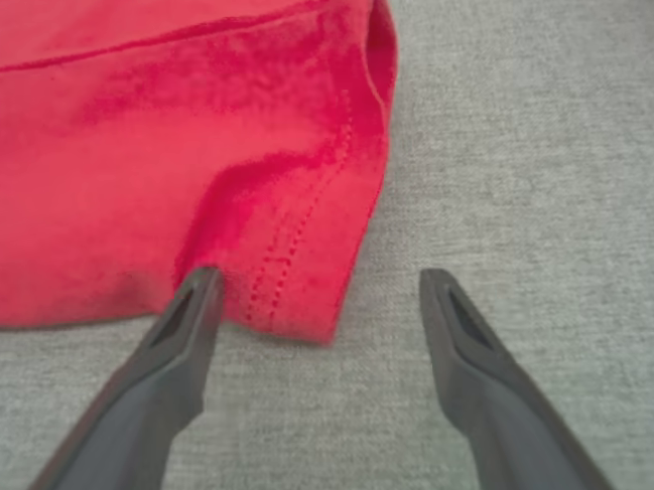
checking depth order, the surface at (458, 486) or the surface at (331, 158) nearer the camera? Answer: Pretty sure it's the surface at (458, 486).
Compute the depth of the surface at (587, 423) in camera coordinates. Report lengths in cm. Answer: About 10.4 centimetres from the camera.
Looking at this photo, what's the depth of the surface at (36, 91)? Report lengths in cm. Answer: I'd estimate 13.9 centimetres.
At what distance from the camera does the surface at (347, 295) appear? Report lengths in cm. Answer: It's about 11.9 centimetres away.
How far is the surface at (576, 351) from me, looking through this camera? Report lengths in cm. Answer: It's 11.0 centimetres away.
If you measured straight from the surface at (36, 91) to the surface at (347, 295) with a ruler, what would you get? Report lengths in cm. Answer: Looks like 10.8 centimetres.
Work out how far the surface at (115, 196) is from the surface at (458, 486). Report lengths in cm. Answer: Approximately 10.2 centimetres.
